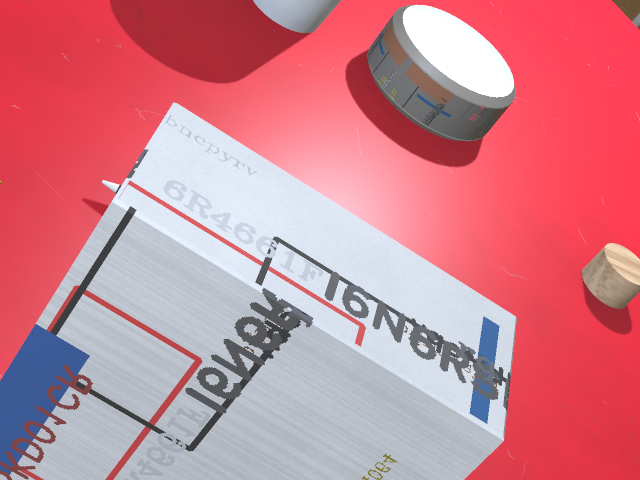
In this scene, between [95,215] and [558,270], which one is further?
[558,270]

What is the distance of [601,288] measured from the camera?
0.689m

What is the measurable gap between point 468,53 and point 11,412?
0.504m

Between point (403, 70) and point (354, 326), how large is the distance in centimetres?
46.8

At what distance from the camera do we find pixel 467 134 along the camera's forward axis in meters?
0.723

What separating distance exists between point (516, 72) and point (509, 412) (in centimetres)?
32.8

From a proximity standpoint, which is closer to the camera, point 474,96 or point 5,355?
point 5,355

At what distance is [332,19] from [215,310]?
0.524m

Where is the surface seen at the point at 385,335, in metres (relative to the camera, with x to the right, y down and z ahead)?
(0.013, 0.019, 0.256)

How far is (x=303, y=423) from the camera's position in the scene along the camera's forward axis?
0.262m

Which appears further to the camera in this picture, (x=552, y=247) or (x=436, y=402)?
(x=552, y=247)

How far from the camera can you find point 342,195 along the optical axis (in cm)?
62.8

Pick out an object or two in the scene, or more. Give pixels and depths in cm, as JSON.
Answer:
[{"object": "can", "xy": [441, 73], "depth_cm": 69.9}]

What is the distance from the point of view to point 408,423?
25.7cm

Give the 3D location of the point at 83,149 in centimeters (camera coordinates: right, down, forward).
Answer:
(-10.1, -3.9, 54.5)

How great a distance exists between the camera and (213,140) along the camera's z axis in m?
0.271

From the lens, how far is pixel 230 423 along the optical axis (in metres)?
0.266

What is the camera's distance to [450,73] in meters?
0.704
